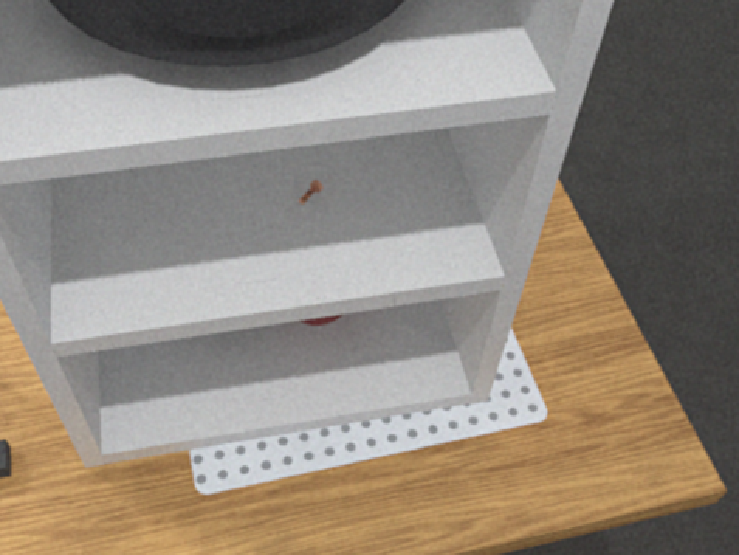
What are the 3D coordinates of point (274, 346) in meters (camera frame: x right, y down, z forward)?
(-0.084, 0.061, 0.774)

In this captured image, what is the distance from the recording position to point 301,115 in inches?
18.33

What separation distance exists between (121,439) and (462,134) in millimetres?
370

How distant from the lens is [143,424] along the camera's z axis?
72.2 centimetres

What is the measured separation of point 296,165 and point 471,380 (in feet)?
0.778

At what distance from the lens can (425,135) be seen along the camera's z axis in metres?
0.701

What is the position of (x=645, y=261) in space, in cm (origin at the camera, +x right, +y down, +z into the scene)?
(54.7, -3.2, 176.6)

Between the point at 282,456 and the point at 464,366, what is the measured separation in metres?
0.175

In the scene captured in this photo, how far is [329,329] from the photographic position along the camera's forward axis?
0.787 metres

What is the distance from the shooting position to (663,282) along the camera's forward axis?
1.736 m

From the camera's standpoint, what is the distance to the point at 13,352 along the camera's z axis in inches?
30.59

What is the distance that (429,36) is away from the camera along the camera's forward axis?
1.673 ft

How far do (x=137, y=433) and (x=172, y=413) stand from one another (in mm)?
33

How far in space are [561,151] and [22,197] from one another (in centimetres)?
33.7

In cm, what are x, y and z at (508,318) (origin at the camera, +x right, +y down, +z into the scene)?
(10.5, 3.1, 66.6)

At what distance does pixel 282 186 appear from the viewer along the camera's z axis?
0.662 m

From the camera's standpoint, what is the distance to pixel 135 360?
0.758 metres
